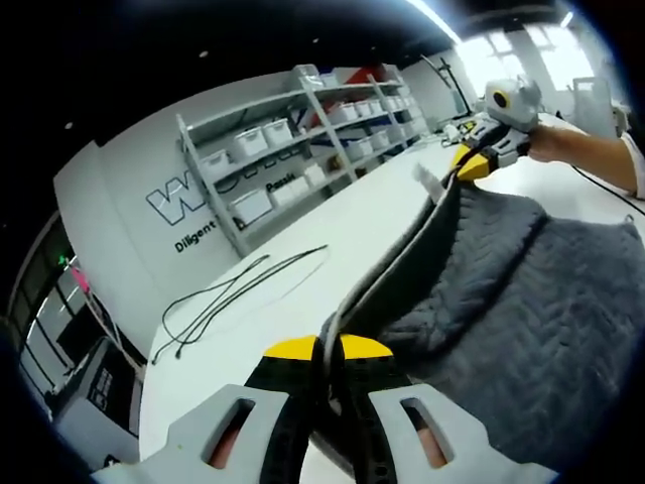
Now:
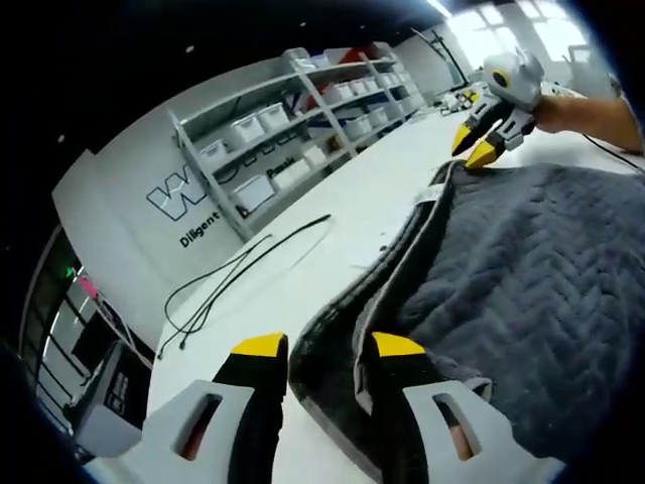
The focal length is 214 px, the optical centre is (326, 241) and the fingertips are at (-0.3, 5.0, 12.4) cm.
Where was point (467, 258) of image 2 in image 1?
[447, 289]
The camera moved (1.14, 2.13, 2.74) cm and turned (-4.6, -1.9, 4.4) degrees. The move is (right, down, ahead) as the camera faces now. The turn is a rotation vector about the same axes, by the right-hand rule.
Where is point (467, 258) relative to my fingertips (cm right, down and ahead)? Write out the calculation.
In image 1: (447, 289)
Lens distortion: too large to triangulate
Depth ≈ 14.3 cm
Right of the camera ≈ 11.2 cm
Down from the camera ≈ 1.4 cm
From the fingertips = (right, down, depth) - fingertips = (11.2, 1.4, 14.3) - (-0.3, 5.0, 12.4) = (11.5, -3.6, 1.9) cm
Between the fingers? no
